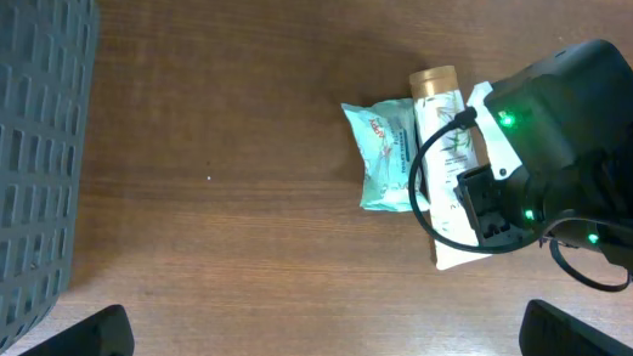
Query: Looking at this photo, what's the depth of the point at (503, 77)?
Result: The point at (503, 77) sits about 458 millimetres away.
Query: Check: the point at (431, 277) nearer than 200 millimetres to camera? Yes or no?
Result: no
Query: Estimate how far the point at (33, 123) lies from the point at (499, 301) in the physical scene.
Result: Approximately 479 millimetres.
Query: Looking at this photo, what's the depth of the point at (499, 301)?
Result: The point at (499, 301) sits about 442 millimetres away.
Query: What's farther from the viewpoint: the point at (492, 312) or the point at (33, 123)?
Result: The point at (492, 312) is farther.
Query: Give me the depth of the point at (118, 20).
Result: About 420 millimetres.
Query: Depth reading at the point at (357, 179)?
Result: Estimated at 435 millimetres.
